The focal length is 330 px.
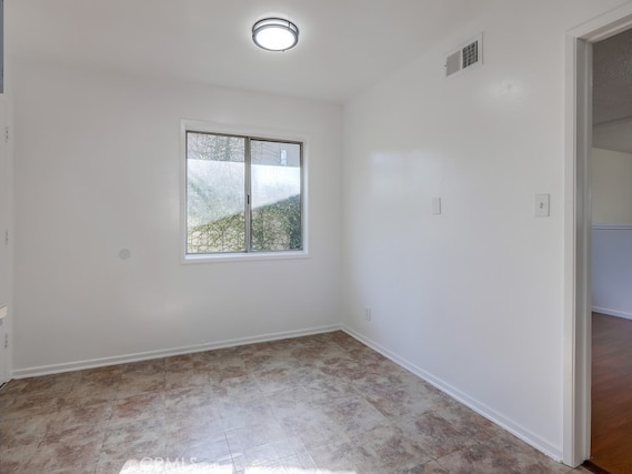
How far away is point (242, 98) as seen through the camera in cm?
339

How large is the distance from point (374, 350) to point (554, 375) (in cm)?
168

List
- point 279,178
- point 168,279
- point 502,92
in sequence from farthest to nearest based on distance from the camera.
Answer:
point 279,178
point 168,279
point 502,92

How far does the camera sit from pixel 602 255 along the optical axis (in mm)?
4769

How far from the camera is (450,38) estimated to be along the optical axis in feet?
8.02

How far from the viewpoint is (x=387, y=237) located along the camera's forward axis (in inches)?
124

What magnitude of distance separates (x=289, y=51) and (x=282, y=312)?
2504mm

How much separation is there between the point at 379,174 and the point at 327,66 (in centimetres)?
108

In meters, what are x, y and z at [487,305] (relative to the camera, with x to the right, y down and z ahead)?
(1.12, 0.45, 2.24)

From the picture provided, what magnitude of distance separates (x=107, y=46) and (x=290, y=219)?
2.23 metres

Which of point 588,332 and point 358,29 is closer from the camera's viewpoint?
point 588,332

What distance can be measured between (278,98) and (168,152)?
50.2 inches

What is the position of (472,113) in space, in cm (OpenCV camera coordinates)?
(106, -83, 230)

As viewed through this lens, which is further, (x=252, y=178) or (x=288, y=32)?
(x=252, y=178)

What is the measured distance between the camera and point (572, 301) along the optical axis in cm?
175

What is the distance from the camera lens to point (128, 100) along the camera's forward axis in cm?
297

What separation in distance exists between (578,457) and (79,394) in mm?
3169

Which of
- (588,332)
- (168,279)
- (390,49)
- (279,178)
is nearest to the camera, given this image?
(588,332)

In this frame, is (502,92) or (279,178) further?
(279,178)

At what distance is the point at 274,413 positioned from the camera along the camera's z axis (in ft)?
7.27

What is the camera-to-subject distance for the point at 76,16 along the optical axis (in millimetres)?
2138

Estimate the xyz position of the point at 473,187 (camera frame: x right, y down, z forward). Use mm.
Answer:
(1066, -338, 2304)

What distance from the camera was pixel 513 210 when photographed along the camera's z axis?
205 cm
